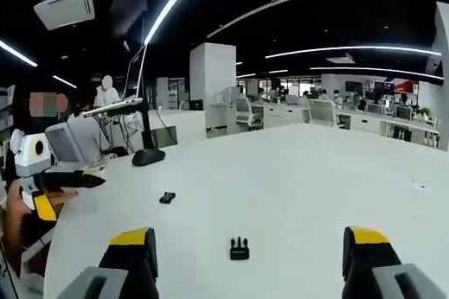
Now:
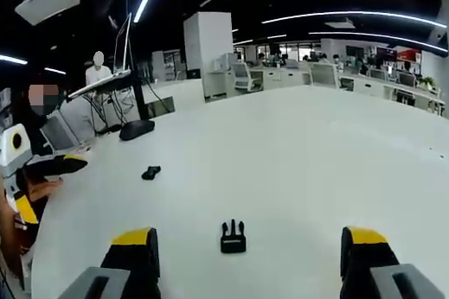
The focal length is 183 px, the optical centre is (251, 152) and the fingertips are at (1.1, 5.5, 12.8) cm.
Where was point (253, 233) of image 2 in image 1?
[257, 247]
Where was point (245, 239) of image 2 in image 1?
[248, 251]
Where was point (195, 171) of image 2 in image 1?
[206, 199]
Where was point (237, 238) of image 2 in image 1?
[242, 250]
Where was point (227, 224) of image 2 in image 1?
[234, 239]
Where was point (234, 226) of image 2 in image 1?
[239, 242]
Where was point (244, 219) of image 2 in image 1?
[248, 237]
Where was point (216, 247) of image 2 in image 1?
[225, 257]
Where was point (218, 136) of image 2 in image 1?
[224, 171]
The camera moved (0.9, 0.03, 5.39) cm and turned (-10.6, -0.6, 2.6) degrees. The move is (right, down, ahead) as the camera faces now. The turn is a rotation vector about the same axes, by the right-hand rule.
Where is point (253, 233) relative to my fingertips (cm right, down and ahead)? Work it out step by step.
Same point in image 1: (257, 247)
Lens distortion: too large to triangulate
Depth by eye ≈ 15.2 cm
Right of the camera ≈ 0.2 cm
Down from the camera ≈ 7.2 cm
Offset = (right, down, depth) - fingertips = (0.2, 7.2, 15.2) - (1.1, 5.5, 12.8) = (-0.9, 1.7, 2.4) cm
Between the fingers? no
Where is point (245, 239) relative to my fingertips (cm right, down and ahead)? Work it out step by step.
Same point in image 1: (248, 251)
Lens distortion: too large to triangulate
Depth by eye ≈ 13.8 cm
Right of the camera ≈ -0.5 cm
Down from the camera ≈ 7.2 cm
Offset = (right, down, depth) - fingertips = (-0.5, 7.2, 13.8) - (1.1, 5.5, 12.8) = (-1.6, 1.7, 1.0) cm
Between the fingers? maybe
